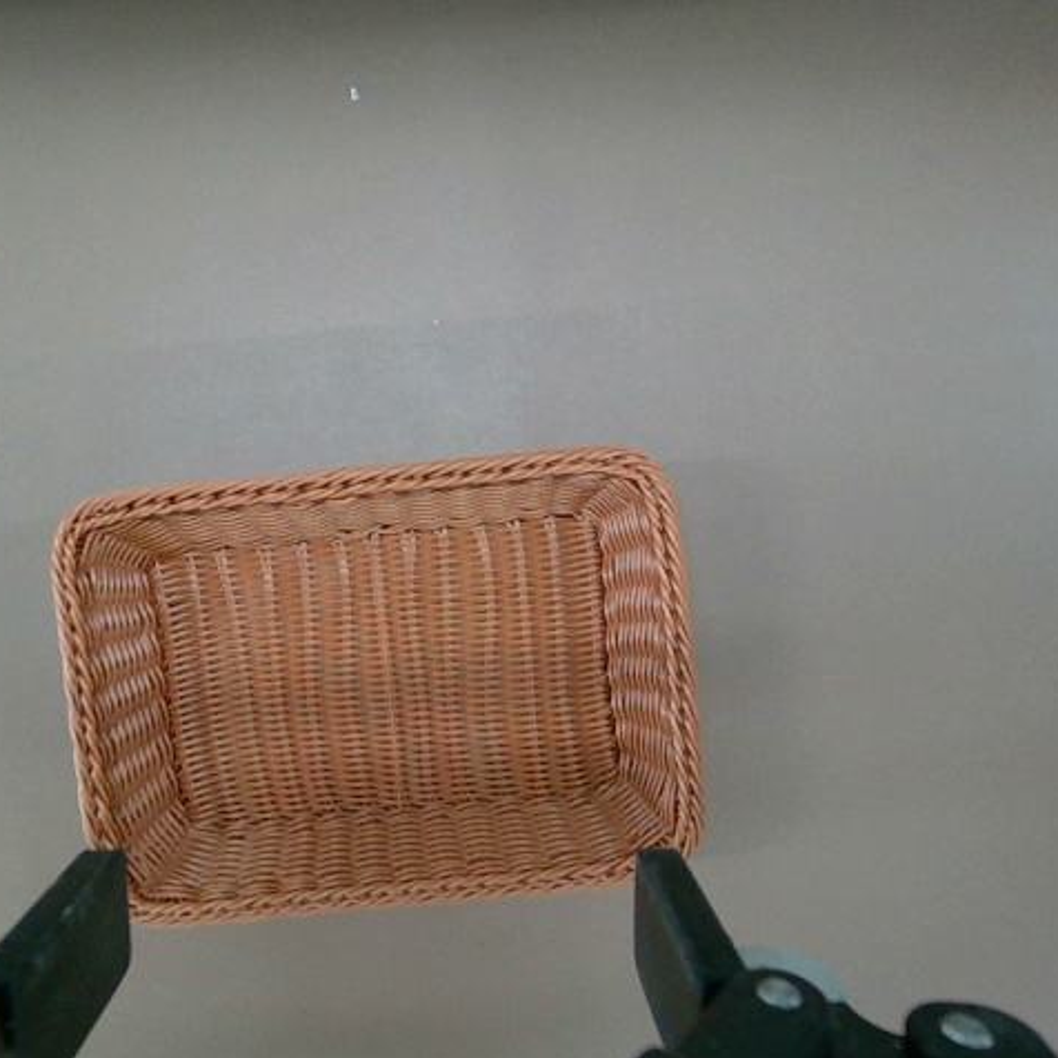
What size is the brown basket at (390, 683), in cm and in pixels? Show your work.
Physical size ≈ 33.6 cm
Opposite edges: (72, 713), (690, 659)
Size in the image = √((690 − 72)² + (713 − 659)²) = 620 px
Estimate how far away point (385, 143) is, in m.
0.515
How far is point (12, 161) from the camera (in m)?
0.514
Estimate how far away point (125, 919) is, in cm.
15.1
